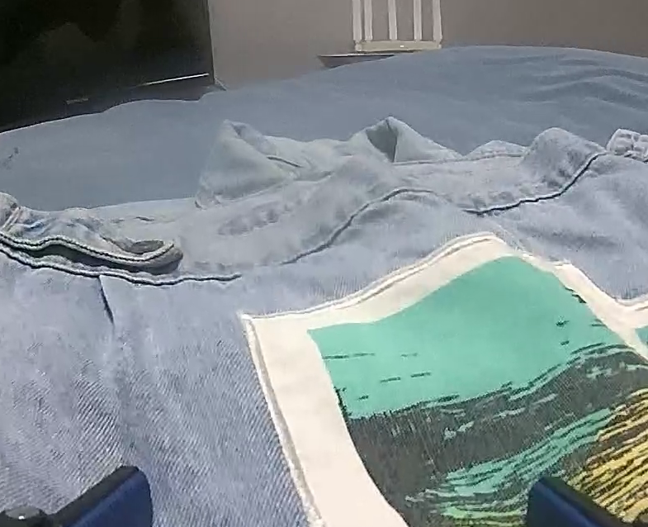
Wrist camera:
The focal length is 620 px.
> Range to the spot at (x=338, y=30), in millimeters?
1822 mm.
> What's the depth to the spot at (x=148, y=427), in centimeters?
17 cm.
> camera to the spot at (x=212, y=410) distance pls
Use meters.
0.18 m.
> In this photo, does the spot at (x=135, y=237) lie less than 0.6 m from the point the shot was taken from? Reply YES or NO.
YES.
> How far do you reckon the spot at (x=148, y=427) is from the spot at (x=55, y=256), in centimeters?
13 cm.
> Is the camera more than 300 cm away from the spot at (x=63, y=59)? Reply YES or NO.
NO.
